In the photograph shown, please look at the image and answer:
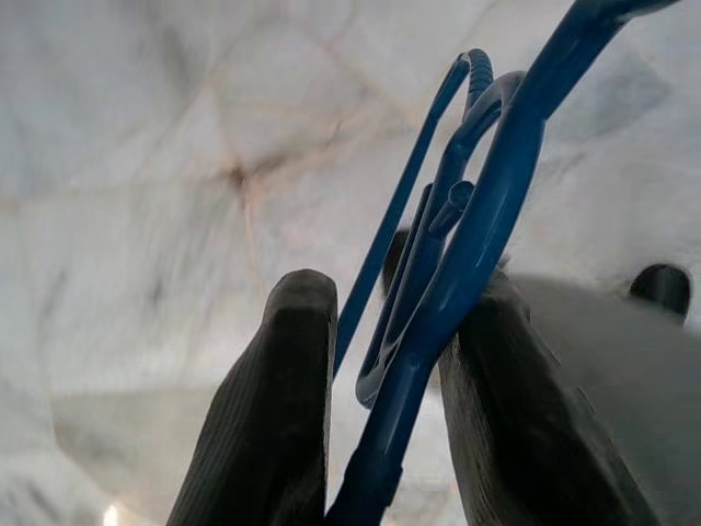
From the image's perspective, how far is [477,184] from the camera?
7.2 centimetres

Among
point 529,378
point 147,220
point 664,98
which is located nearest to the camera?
point 529,378

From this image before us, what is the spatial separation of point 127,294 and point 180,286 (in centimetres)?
8.6

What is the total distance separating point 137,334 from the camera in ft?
2.20

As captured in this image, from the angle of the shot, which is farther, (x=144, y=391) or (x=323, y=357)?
(x=144, y=391)

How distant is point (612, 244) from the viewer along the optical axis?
589 mm

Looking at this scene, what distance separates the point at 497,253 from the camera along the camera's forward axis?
0.07m

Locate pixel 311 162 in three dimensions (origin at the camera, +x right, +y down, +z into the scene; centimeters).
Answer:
(-6.3, -13.8, 61.8)

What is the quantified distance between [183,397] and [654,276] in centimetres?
68.4

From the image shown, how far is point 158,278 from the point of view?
25.92 inches

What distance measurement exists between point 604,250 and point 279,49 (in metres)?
0.52

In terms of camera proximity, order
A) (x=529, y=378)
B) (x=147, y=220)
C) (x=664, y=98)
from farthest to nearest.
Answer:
(x=147, y=220) > (x=664, y=98) > (x=529, y=378)

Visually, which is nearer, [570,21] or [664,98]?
[570,21]

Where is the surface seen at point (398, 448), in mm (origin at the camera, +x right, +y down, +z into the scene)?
(6, 30, 71)

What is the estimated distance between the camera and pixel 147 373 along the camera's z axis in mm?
675

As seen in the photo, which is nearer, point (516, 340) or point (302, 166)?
point (516, 340)

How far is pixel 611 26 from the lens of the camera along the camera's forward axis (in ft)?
0.20

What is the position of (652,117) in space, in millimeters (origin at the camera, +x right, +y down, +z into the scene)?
(377, -185, 568)

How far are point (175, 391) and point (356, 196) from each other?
1.320ft

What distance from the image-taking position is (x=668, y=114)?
566 millimetres

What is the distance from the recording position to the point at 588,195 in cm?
58.5

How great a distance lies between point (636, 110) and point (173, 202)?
2.102ft

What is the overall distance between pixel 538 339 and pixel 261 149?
23.84 inches
